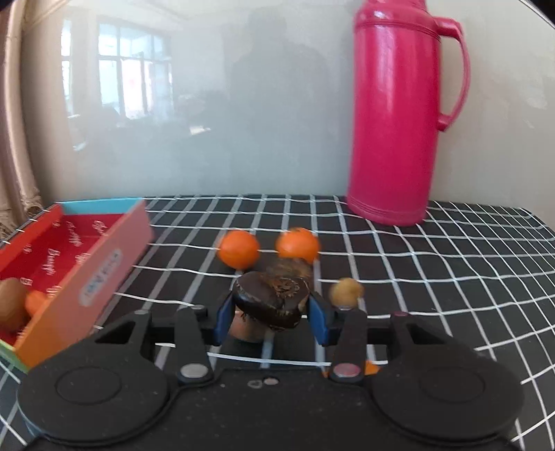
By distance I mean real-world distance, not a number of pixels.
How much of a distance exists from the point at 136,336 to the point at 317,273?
0.664ft

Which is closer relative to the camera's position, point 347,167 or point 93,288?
point 93,288

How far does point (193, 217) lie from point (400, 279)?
11.24 inches

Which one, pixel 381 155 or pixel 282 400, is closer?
pixel 282 400

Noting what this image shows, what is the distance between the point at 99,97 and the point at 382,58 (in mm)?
523

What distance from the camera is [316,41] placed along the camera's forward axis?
0.32 m

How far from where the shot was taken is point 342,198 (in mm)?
406

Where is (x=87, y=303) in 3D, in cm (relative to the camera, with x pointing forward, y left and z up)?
(17.7, 16.0, -5.9)

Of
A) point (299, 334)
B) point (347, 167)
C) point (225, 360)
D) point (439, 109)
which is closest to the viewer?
point (225, 360)

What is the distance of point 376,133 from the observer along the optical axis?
0.979 feet

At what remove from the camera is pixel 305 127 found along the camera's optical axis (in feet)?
1.31

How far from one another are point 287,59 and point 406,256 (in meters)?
0.34

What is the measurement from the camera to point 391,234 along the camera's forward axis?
0.31 m

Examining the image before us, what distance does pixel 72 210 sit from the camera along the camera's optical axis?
297mm

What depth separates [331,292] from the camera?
0.742 ft

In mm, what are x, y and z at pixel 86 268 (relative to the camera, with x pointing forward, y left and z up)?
(177, 158, -27)

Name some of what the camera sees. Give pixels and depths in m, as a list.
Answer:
- tall pink thermos (398, 115): 0.271 m
- dark brown round fruit (271, 298): 0.120 m
- red box (101, 273): 0.199 m
- small tan fruit (346, 292): 0.198 m

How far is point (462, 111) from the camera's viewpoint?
0.34m
